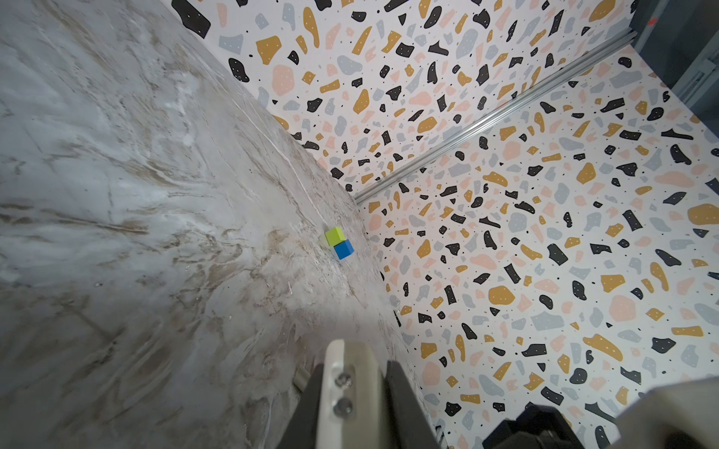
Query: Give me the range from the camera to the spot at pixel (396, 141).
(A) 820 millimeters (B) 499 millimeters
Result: (A)
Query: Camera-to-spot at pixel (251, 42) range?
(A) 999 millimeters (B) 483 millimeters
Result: (B)
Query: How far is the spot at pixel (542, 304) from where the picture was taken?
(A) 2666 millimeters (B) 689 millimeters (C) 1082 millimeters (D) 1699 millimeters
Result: (B)
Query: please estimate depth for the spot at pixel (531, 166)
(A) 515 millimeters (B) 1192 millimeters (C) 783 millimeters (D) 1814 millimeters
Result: (C)
